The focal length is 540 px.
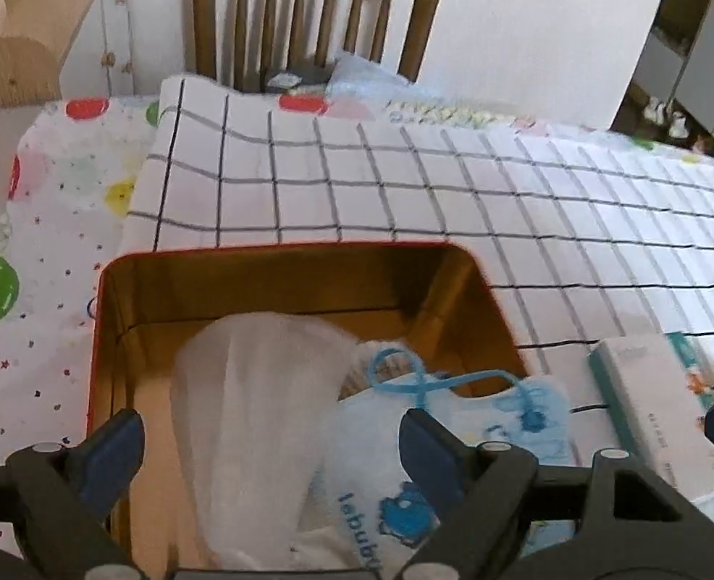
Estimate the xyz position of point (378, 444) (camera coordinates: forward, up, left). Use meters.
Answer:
(0.208, -0.060, -0.009)

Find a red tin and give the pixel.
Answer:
[279,249]

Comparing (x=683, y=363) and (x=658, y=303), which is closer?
(x=683, y=363)

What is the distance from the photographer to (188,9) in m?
0.919

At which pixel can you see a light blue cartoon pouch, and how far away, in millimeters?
[380,481], 199 millimeters

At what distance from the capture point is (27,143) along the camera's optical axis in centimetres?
33.5

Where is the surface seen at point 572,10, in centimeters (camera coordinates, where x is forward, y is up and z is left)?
(111.9, 66.5, -54.6)

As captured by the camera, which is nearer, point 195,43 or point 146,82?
point 195,43

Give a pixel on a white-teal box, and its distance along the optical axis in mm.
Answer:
(648,408), 280 mm

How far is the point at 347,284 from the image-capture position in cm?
28.4

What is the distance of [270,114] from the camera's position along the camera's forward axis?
426 millimetres

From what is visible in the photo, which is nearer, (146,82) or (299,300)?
(299,300)

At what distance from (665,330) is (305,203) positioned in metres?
0.281

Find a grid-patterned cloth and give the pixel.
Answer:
(496, 198)

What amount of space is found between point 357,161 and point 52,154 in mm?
232

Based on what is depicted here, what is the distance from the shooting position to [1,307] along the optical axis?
26.5 centimetres

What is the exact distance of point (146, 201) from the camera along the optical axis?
320mm

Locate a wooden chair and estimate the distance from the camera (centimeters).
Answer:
(315, 3), 94.4 centimeters

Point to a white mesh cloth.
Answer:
(257,387)

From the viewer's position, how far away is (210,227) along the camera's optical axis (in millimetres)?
338

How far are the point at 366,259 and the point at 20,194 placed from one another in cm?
24.7

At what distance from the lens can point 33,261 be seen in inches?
11.49

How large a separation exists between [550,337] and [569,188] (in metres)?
0.179
